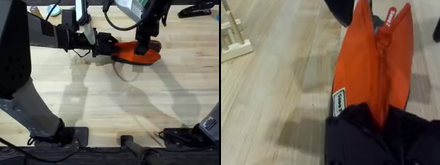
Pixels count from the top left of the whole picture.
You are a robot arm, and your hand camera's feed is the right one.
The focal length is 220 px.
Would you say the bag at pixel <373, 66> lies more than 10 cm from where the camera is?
yes
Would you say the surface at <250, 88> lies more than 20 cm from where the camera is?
yes
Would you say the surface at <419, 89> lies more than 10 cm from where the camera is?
yes
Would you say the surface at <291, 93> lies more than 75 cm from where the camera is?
no
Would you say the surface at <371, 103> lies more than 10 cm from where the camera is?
yes
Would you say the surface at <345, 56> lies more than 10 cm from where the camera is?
yes
